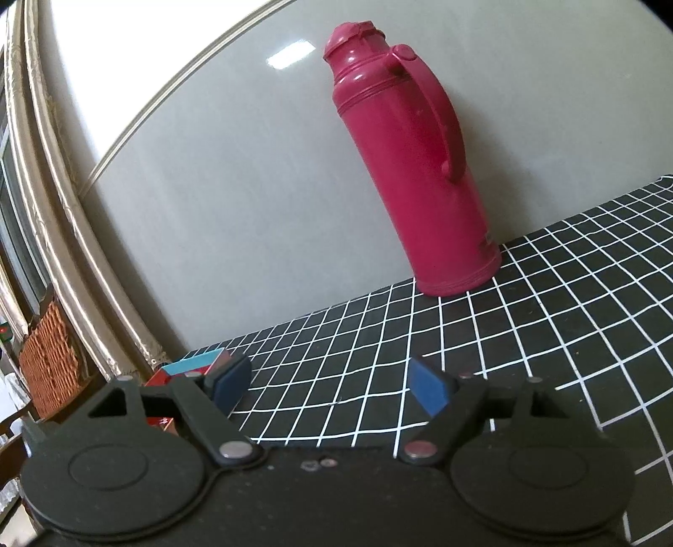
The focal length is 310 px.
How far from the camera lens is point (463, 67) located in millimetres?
353

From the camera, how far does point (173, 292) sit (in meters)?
0.701

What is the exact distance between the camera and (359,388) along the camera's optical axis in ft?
1.018

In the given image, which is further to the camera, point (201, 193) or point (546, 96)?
point (201, 193)

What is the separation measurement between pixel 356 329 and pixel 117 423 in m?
0.384

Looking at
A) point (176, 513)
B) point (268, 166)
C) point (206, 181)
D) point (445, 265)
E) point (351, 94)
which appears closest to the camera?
point (176, 513)

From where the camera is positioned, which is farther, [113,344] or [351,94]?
[113,344]

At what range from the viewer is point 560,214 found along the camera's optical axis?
0.395m

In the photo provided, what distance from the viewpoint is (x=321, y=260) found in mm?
554

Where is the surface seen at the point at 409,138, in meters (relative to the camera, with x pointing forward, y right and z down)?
(0.320, 0.090, -0.167)

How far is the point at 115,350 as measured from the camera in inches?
25.87

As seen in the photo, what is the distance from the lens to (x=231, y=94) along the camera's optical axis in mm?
466

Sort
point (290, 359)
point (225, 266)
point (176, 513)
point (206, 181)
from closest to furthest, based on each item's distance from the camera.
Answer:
1. point (176, 513)
2. point (290, 359)
3. point (206, 181)
4. point (225, 266)

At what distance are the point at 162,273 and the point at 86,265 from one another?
238 mm

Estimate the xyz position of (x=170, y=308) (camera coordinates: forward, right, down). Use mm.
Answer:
(728, -411, 59)

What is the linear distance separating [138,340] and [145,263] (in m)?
0.200

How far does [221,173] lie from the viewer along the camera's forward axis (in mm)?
537

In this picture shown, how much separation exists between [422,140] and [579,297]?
24.2cm

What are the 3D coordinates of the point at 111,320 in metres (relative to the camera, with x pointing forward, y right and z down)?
(0.669, -0.573, 0.092)

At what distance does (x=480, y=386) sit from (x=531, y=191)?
45.2 cm

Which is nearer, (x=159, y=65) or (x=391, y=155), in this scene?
(x=391, y=155)

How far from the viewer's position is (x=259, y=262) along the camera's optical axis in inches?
23.31

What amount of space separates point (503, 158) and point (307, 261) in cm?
37.8
